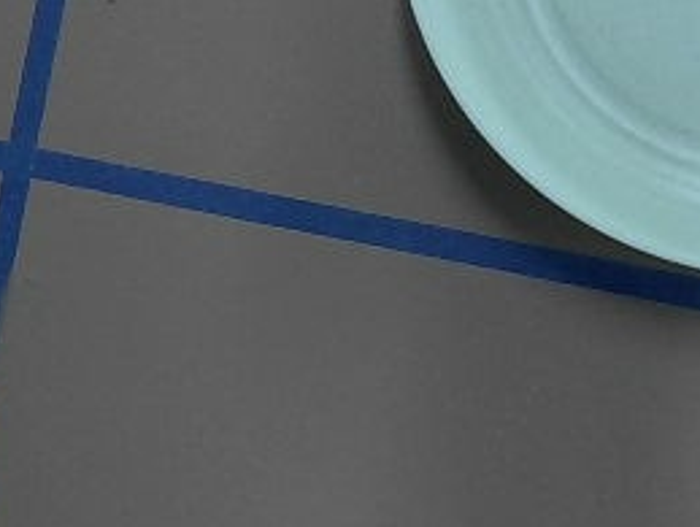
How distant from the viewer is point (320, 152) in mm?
408

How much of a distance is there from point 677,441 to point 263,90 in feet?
0.571

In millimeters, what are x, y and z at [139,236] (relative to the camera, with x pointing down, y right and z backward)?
(-9, -69, -425)

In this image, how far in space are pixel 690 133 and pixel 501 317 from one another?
3.25 inches

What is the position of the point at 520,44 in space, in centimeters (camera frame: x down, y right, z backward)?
(-6.7, 5.2, -37.6)

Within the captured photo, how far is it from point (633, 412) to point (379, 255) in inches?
3.74

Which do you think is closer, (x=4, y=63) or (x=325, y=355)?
(x=325, y=355)

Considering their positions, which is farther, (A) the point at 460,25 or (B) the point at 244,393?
(B) the point at 244,393

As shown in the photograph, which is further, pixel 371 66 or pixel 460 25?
pixel 371 66

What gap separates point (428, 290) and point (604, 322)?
0.187 feet

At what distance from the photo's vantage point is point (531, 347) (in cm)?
39.0

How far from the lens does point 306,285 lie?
1.344 ft

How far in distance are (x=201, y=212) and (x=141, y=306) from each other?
0.122ft

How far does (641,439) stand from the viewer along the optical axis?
0.380 m

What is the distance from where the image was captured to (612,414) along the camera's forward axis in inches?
15.08

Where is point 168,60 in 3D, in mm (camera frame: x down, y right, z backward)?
(-67, -59, -422)

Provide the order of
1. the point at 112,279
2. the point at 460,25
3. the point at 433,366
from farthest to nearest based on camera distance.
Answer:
the point at 112,279, the point at 433,366, the point at 460,25

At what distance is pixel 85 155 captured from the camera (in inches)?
16.94

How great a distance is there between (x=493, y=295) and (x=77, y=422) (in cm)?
14.6

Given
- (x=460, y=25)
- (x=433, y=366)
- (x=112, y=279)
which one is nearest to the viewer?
(x=460, y=25)

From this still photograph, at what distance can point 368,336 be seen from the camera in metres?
0.404

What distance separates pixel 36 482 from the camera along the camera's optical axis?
17.13 inches

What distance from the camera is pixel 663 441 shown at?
0.379 m
